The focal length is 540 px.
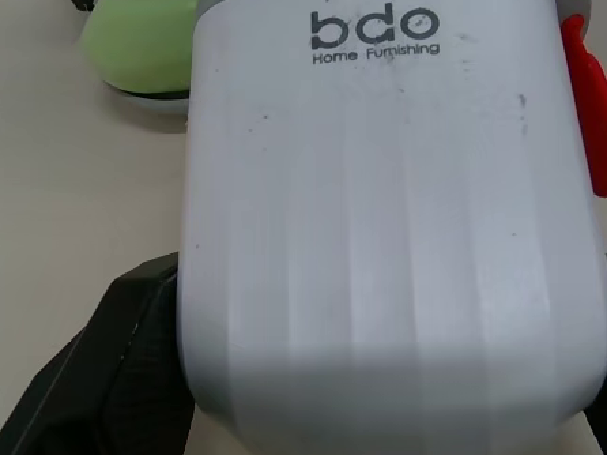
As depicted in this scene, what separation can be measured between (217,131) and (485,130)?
0.128ft

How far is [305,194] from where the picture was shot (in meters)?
0.073

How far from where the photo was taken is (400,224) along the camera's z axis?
0.070 meters

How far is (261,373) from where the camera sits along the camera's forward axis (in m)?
0.066

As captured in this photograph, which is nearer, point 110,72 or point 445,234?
point 445,234

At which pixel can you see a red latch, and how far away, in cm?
[599,111], 8.9 cm

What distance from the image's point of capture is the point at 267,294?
6.9cm

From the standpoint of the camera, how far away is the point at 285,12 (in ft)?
0.283

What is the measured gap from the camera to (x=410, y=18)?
81mm

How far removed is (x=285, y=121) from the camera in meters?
0.079

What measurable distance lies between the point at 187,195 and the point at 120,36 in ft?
0.283

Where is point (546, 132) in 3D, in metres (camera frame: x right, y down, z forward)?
(0.034, -0.013, 0.074)

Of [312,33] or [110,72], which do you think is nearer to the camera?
[312,33]

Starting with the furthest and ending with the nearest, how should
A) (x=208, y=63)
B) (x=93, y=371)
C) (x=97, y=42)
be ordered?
(x=97, y=42)
(x=208, y=63)
(x=93, y=371)

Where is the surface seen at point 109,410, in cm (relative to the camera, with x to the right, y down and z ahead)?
(-2.2, 2.0, 6.1)

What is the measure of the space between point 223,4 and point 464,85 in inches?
1.67

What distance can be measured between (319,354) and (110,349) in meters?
0.025

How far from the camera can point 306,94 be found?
0.080 meters
